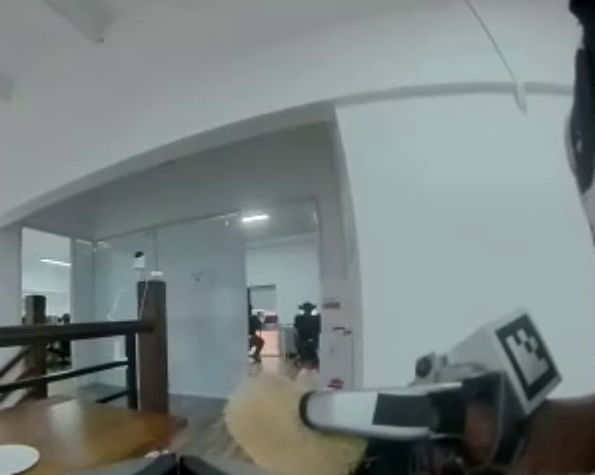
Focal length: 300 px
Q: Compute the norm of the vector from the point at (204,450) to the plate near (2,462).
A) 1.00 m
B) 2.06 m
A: B) 2.06 m
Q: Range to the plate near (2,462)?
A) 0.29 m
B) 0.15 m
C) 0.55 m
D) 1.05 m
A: A) 0.29 m
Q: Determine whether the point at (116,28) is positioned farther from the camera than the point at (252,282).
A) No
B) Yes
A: A) No
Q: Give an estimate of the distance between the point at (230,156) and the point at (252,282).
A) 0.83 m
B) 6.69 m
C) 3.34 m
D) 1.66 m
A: D) 1.66 m
